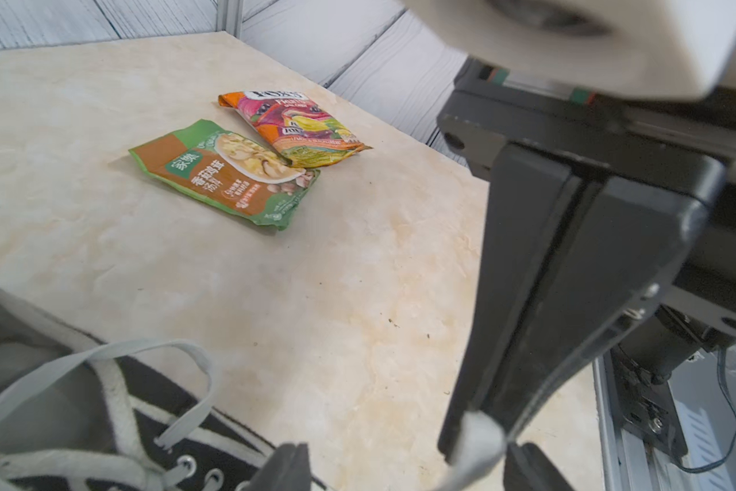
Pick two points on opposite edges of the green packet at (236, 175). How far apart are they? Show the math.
Real size ≈ 14.2 cm
Edges: (157, 139), (297, 203)
Size in the image = √((297 - 157)² + (203 - 139)²) = 154 px
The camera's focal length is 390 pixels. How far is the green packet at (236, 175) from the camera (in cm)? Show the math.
Distance from the camera = focal length × real size / size in the image = 390 × 14.2 / 154 = 36.0 cm
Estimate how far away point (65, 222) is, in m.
0.281
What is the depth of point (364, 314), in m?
0.327
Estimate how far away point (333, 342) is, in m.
0.294
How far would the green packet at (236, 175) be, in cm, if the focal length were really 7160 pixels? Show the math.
Distance from the camera = focal length × real size / size in the image = 7160 × 14.2 / 154 = 660.2 cm
